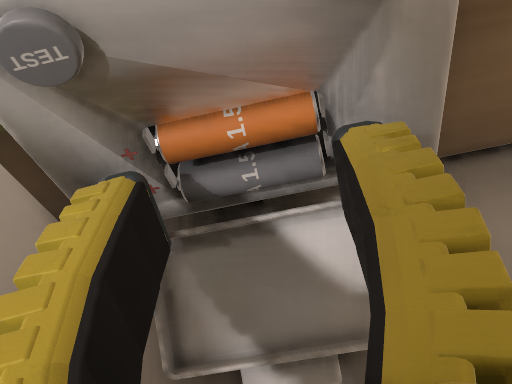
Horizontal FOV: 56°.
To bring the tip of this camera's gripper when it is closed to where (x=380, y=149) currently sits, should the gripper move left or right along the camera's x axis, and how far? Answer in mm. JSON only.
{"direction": "right", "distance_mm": 32}

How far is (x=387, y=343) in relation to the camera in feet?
0.231

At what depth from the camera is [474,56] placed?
0.185 metres

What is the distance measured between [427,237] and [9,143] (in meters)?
0.177

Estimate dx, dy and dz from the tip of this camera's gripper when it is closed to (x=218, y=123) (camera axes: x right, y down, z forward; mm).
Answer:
(-8, -22, 0)

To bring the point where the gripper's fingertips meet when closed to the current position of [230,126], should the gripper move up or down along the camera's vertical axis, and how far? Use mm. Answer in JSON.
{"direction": "up", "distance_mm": 21}

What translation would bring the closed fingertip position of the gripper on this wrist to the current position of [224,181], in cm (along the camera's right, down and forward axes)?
(-0.8, -0.6, 1.8)

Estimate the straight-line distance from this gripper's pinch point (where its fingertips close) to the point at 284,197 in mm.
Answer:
103

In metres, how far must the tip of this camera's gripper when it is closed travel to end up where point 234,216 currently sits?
0.102

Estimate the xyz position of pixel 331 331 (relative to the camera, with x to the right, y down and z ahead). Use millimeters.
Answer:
(26, 49, 169)

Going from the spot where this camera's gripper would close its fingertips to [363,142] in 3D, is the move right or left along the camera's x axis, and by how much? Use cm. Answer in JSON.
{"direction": "right", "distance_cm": 3.0}

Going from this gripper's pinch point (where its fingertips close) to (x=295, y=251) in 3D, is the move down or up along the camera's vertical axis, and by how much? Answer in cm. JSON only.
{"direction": "down", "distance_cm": 1.9}

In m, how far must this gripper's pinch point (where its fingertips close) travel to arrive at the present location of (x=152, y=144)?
0.037

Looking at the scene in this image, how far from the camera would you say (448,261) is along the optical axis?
78 millimetres

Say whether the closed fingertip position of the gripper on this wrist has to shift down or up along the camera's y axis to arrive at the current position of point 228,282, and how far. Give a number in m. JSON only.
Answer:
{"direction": "down", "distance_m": 0.030}

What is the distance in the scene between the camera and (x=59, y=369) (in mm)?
80

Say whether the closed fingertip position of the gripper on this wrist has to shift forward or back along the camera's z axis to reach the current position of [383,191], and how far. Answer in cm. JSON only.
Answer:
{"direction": "back", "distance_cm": 4.0}

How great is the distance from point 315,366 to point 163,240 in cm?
6.9

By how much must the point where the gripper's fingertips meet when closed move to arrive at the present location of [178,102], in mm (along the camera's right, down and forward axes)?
(-19, -28, -3)

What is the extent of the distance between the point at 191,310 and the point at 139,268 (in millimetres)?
59
